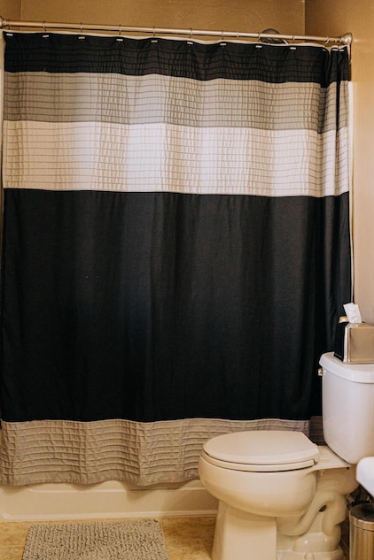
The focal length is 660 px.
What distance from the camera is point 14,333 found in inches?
111

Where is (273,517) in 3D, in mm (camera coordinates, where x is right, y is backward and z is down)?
(319, -2488, 874)

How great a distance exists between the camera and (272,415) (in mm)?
2974

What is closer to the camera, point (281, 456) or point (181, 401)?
point (281, 456)

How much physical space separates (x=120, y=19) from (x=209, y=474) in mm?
2230

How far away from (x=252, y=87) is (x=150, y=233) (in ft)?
2.61

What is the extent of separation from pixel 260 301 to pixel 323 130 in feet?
2.69

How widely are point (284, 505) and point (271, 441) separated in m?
0.25

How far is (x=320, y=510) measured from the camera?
264cm

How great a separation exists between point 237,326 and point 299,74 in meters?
1.16

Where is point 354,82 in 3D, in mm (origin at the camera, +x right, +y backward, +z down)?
(737, -2848, -868)

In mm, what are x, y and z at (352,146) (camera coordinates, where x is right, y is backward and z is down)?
(723, -2852, -585)

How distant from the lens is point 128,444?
9.59 ft

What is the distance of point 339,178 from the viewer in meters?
2.90

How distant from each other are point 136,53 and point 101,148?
0.44 m

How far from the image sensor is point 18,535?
2.79m

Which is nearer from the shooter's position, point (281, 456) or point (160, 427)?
point (281, 456)

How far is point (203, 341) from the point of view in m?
2.92

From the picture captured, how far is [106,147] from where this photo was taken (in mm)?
2817

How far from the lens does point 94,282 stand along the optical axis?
2.85m
